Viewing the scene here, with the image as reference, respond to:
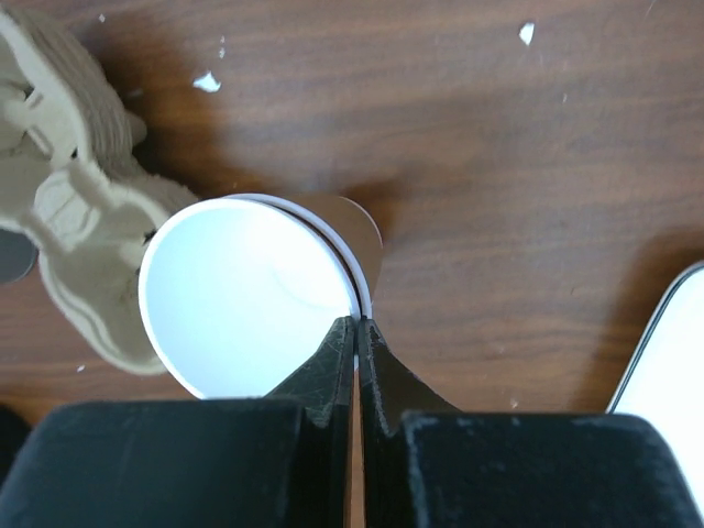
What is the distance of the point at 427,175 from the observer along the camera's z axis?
255 mm

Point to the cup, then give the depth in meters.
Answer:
(248, 298), 0.193 meters

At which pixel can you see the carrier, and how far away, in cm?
(77,231), 23.8 cm

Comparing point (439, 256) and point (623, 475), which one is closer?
point (623, 475)

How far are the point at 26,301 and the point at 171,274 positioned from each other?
292 millimetres

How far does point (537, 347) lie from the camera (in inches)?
10.92

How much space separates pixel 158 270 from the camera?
0.163 metres

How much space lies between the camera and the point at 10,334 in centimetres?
38.6

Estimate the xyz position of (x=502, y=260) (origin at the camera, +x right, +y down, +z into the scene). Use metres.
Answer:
(0.086, -0.006, 0.263)

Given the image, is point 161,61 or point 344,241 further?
point 161,61

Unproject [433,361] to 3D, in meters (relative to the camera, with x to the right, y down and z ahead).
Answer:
(0.050, 0.062, 0.298)

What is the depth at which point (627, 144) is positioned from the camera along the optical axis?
8.91 inches

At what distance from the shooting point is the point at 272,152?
0.271 metres

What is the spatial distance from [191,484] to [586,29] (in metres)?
0.259

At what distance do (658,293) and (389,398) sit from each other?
0.784ft

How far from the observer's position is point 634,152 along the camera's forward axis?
0.227 m

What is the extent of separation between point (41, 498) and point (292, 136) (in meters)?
0.256

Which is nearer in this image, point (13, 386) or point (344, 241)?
point (344, 241)

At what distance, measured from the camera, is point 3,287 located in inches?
14.44
